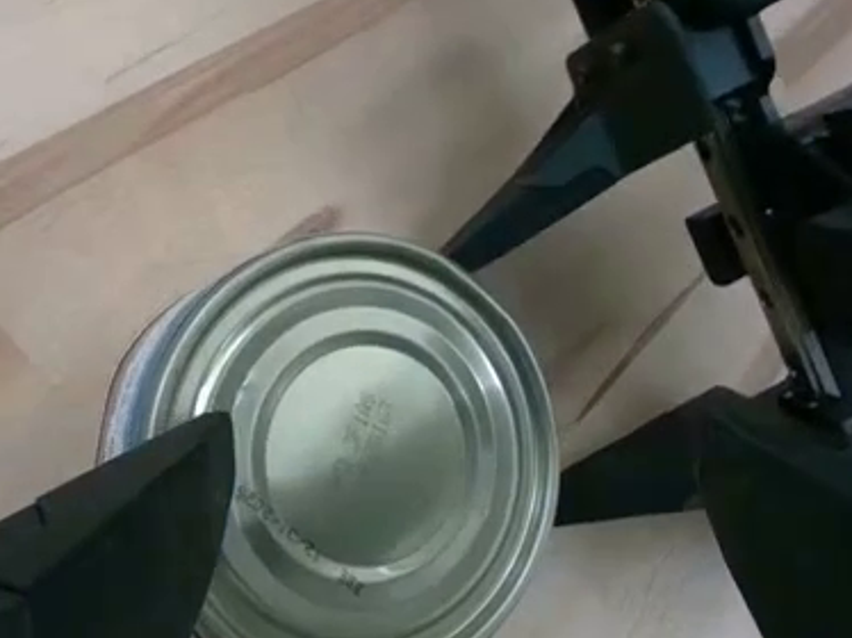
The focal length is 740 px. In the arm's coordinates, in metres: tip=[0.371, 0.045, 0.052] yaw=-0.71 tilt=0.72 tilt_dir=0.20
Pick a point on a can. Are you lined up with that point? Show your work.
Can: at (354, 452)
Spot straight below the gripper: (408, 441)
Gap right in the picture ≈ -0.009 m
Gap up in the picture ≈ -0.001 m
Picture right, in the arm's axes = (cos(yaw), sin(yaw)) = (cos(-0.71), sin(-0.71)) = (0.758, -0.652)
Picture up, in the arm's axes = (-sin(yaw), cos(yaw)) = (0.652, 0.758)
Move = gap right × picture right + gap up × picture up = -0.009 × (0.758, -0.652) + (-0.001) × (0.652, 0.758) = (-0.007, 0.005) m
Target = tip + move = (0.371, 0.045) + (-0.007, 0.005) = (0.364, 0.050) m
Length of the move = √((-0.007)² + 0.005²) = 0.009 m
Lined up (within 0.02 m)? 0.009 < 0.02, so yes
